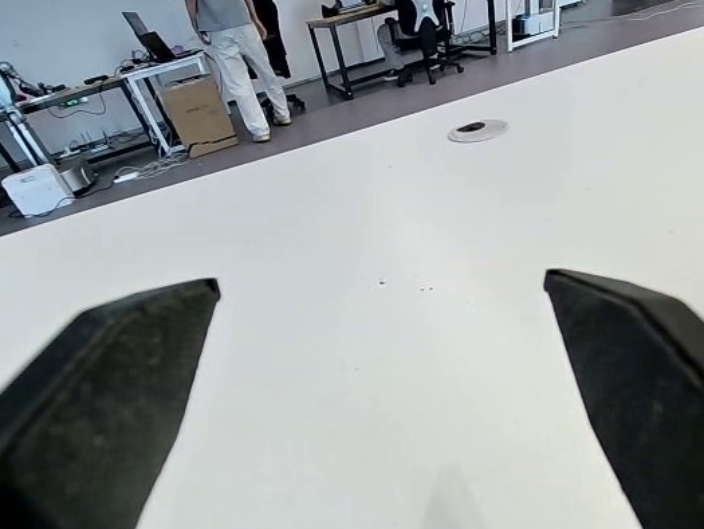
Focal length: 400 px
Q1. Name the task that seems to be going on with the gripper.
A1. No clear task; the open gripper holds nothing.

Q2. please estimate depth for the small round disc at 478,132
I need it in cm. Round it. Format: JSON
A2. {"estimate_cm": 42}

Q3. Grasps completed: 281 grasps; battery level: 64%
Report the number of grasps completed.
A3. 281 grasps have been completed.

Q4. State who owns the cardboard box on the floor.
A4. Can't tell from the photo.

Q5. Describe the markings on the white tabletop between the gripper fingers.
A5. The white surface is mostly plain, with a few tiny dark specks near the middle.

Q6. Is the surface at 586,343 nearer the camera than the surface at 675,73 is? Format: JSON
A6. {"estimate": true}

